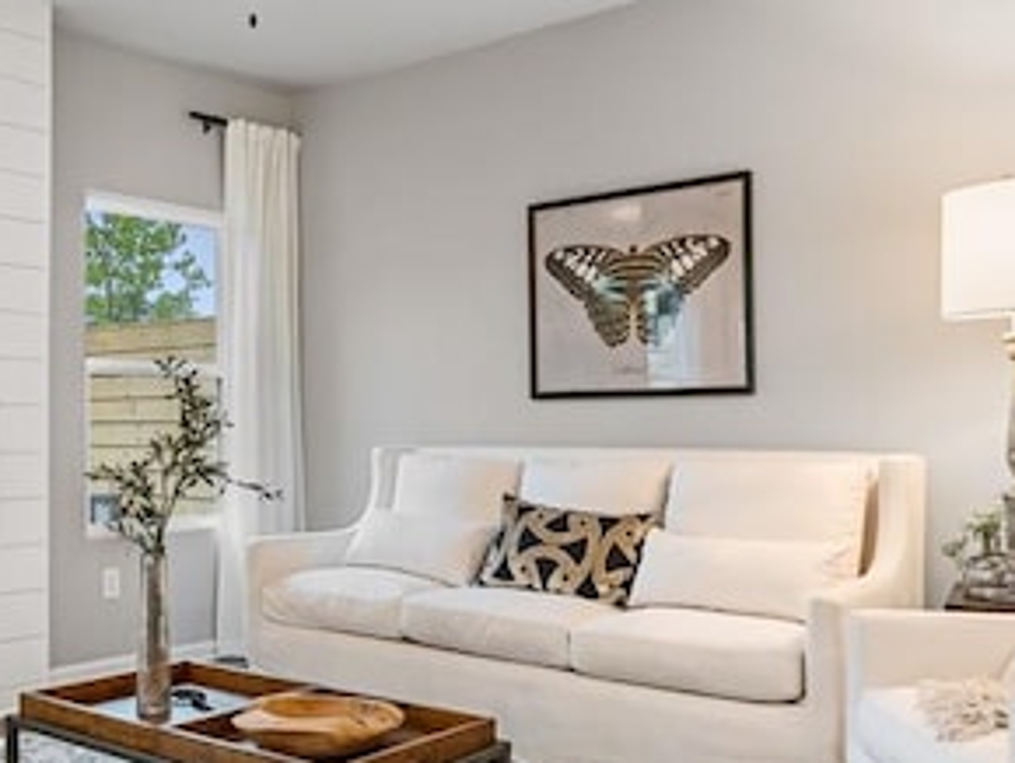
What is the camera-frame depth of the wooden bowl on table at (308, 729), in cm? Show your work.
Edge pixels: (236, 712), (399, 731)
True span across the line of sight ~ 34.5 cm
Span in pixels = sqrt((399 - 236)**2 + (731 - 712)**2) = 164 px
Focal length ~ 1190 px
Distance = focal length * true span / span in pixels = 1190 * 34.5 / 164 = 250.3 cm
